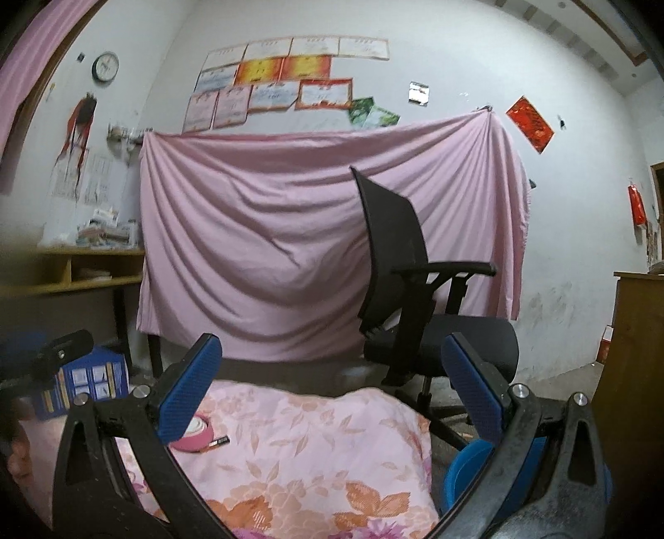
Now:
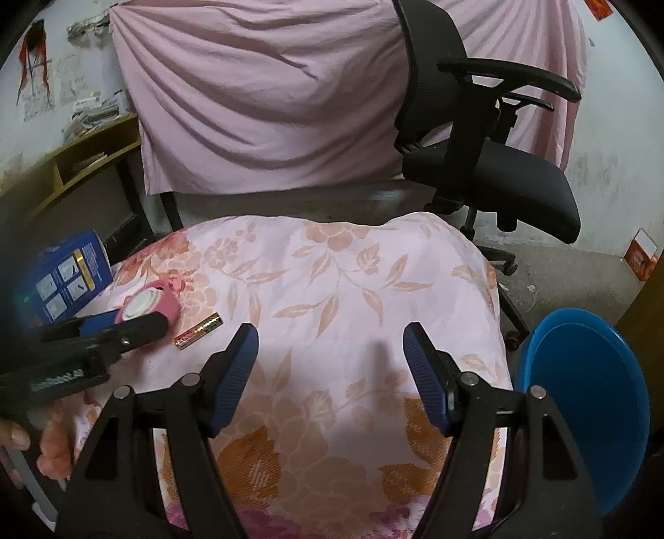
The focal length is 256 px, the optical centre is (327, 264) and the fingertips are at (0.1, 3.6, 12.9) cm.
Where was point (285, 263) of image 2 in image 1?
[275, 416]
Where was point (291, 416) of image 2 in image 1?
[278, 491]
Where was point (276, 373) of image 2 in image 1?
[269, 472]
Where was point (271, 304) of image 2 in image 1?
[266, 438]
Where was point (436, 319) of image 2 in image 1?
[364, 447]
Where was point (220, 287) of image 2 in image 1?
[230, 425]
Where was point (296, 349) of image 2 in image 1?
[282, 461]
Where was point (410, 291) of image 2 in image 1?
[352, 433]
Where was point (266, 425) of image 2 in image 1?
[263, 495]
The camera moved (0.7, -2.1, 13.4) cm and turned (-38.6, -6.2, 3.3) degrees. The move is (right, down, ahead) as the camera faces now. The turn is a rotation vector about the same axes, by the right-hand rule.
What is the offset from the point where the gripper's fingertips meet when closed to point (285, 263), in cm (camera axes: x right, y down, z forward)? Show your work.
Match in image 1: (275, 416)
Lens distortion: too large to triangulate
Depth by eye ~ 19.7 cm
Right of the camera = (x - centre x) * depth / focal length = (285 - 327) * 19.7 / 256 = -3.2 cm
Down from the camera = (y - centre y) * depth / focal length = (263 - 264) * 19.7 / 256 = -0.1 cm
Offset = (right, down, depth) - fingertips = (-3.2, -0.1, 19.7) - (0.1, 3.6, 12.9) = (-3.3, -3.7, 6.8) cm
Between the fingers? no
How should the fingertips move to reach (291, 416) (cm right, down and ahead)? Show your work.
Match in image 1: (278, 491)
Lens distortion: too large to triangulate
Depth by eye ~ 11.9 cm
Right of the camera ~ -1.9 cm
Down from the camera ~ 8.2 cm
Offset = (right, down, depth) - fingertips = (-1.9, 8.2, 11.9) - (0.1, 3.6, 12.9) = (-2.0, 4.6, -1.0) cm
Between the fingers? no
